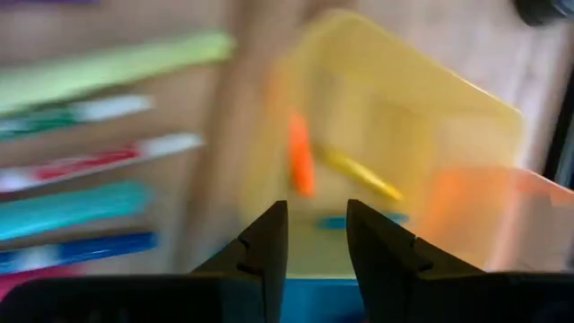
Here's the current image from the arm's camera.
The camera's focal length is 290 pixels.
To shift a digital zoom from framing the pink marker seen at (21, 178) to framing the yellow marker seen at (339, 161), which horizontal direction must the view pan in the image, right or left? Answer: right
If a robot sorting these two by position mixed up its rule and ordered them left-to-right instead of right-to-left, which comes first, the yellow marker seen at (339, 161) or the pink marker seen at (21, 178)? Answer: the pink marker
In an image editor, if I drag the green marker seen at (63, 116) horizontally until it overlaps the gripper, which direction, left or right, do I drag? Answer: right
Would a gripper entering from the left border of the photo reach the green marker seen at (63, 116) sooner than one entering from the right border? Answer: yes
